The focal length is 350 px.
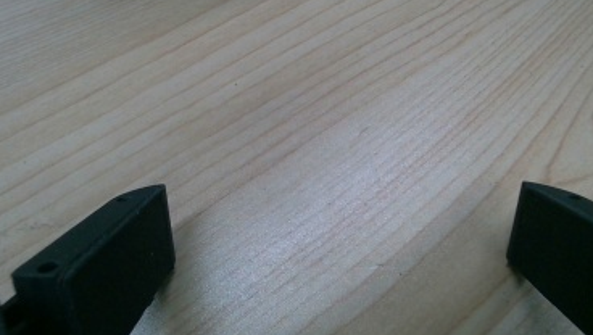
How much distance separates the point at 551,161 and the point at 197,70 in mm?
137

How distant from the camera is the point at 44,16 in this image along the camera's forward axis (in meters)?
0.155

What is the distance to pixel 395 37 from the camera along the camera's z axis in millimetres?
150

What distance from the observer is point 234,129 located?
12.9 centimetres

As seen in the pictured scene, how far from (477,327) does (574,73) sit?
4.37 inches

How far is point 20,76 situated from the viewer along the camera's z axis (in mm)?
142

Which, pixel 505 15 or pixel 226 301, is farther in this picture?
pixel 505 15

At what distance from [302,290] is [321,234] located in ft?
0.060

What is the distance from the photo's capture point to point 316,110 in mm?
133

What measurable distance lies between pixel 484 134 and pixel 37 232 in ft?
0.511

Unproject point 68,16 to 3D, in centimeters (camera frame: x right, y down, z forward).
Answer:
(-9.9, -6.6, 15.5)

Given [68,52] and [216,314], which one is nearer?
[216,314]

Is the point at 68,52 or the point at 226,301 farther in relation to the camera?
the point at 68,52

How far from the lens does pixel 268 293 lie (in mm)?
102

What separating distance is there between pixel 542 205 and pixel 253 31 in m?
0.123

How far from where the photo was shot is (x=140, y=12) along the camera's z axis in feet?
0.511

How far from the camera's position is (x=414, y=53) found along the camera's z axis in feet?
0.473

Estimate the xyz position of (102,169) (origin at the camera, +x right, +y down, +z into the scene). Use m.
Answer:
(-0.067, 0.001, 0.122)

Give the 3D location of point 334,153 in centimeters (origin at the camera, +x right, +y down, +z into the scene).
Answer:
(1.3, -0.5, 12.4)

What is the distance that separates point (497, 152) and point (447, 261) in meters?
0.047

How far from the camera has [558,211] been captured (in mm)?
71
